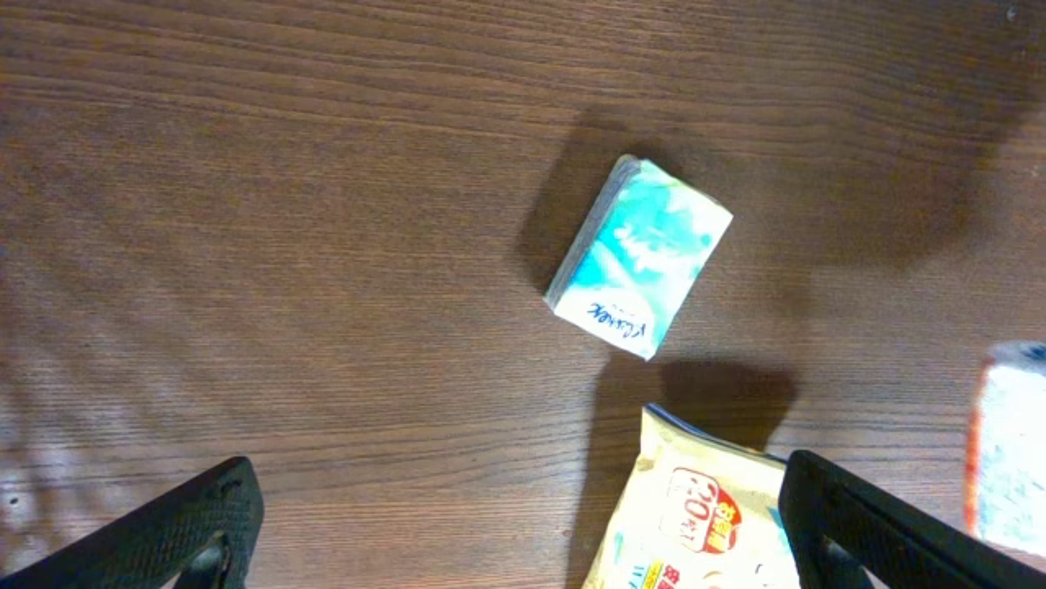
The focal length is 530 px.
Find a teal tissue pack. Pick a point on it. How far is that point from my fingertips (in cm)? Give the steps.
Where the fingertips would meet: pixel (519, 484), depth ≈ 9.5 cm
Teal tissue pack: pixel (656, 226), depth ≈ 22.2 cm
Ahead = object depth − fingertip depth = 22.2 − 9.5 = 12.7 cm
Right of the fingertips ≈ 5.6 cm
Down from the fingertips ≈ -6.3 cm
Distance = √(ahead² + right² + down²) = √(12.7² + 5.6² + (-6.3)²) = 15.2 cm
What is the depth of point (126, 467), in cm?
23.4
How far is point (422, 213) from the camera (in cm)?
23.1
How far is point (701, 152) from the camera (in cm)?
24.7
